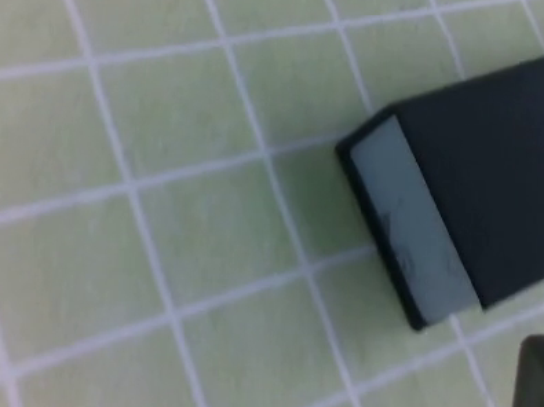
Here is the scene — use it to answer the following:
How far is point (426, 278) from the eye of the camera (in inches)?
10.38

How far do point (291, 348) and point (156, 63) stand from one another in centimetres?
10.3

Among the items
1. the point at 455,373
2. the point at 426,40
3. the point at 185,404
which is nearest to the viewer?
the point at 185,404

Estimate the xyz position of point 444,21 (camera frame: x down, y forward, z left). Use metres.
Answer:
(-0.071, 0.327, -0.067)

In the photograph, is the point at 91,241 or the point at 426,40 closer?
the point at 91,241

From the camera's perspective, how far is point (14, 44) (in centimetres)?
26.2

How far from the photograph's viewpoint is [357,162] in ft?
0.911

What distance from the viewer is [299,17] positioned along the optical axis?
0.298 m

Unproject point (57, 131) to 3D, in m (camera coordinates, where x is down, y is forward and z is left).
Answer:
(-0.022, 0.257, 0.066)

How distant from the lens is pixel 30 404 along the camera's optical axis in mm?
224

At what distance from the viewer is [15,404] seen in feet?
0.732

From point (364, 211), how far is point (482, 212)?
0.134ft

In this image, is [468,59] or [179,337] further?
[468,59]

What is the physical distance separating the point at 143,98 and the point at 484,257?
0.390 ft

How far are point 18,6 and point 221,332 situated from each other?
4.81 inches

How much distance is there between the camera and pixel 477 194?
26.0 centimetres

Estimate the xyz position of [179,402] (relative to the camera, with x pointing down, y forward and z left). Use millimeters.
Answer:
(57, 238, 27)

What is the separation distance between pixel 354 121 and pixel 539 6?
0.380 feet

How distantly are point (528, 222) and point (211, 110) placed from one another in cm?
10.8

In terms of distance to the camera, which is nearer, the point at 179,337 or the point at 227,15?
the point at 179,337

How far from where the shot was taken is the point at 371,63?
305mm

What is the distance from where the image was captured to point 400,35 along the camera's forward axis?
1.034 ft

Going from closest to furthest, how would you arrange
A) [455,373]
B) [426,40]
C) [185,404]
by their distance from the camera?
[185,404] < [455,373] < [426,40]
